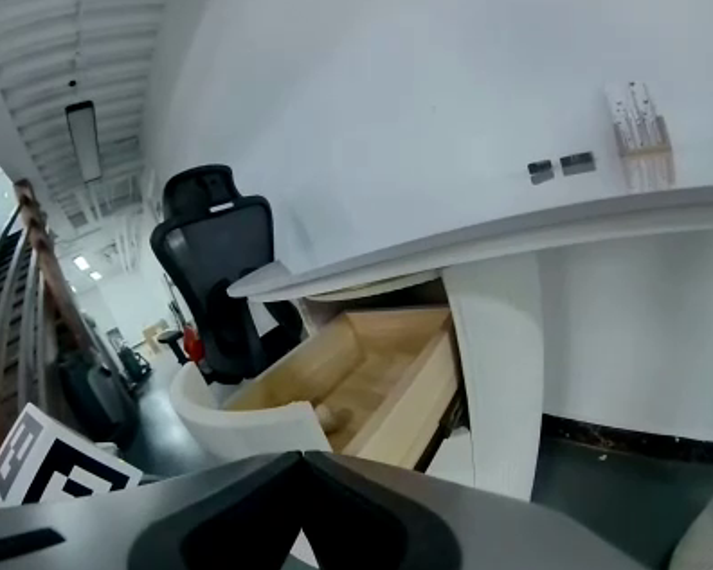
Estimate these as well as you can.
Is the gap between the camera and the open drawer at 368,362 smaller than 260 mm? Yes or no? No.
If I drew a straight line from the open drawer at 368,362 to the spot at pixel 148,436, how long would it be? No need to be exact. 1865 mm.
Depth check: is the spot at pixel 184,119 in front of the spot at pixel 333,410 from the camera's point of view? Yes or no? No.
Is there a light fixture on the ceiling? Yes, there's a long one mounted on the ceiling at the upper left.
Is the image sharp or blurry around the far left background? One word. Blurry
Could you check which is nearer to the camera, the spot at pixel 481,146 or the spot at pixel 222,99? The spot at pixel 481,146.
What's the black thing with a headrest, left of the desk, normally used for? Sitting at a desk
